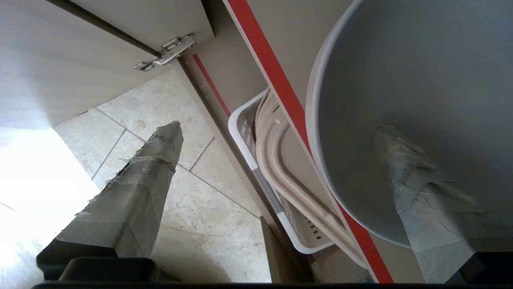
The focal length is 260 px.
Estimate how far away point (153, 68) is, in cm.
47.4
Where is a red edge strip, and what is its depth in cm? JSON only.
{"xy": [294, 112], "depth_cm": 15.9}
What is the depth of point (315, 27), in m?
0.146
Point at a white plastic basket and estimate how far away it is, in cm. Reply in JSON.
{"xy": [310, 241], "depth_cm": 42.4}
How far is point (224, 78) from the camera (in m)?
0.554
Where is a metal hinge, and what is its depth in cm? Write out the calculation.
Location: (182, 43)
Endpoints: (139, 70), (192, 37)
Span in pixels = sqrt((192 - 139)^2 + (70 - 37)^2) = 62 px
True span ≈ 11.1 cm
Distance from the camera = focal length * true span / span in pixels = 260 * 11.1 / 62 = 46.5 cm
